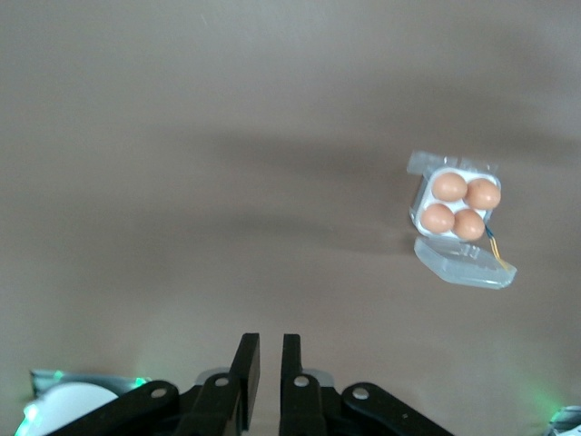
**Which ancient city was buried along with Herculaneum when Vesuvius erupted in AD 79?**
Pompeii was buried along with Herculaneum in that eruption.

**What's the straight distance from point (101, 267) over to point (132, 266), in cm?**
4.5

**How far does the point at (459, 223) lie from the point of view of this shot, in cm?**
47.9

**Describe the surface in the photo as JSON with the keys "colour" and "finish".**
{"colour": "greyish beige", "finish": "smooth, with soft dark shadows or reflections"}

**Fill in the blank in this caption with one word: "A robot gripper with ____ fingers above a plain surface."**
Black

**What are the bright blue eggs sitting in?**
They're brown, in a clear carton.

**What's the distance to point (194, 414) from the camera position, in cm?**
9.6

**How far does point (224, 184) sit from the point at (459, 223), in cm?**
32.5

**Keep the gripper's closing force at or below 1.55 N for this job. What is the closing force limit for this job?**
1.55 N

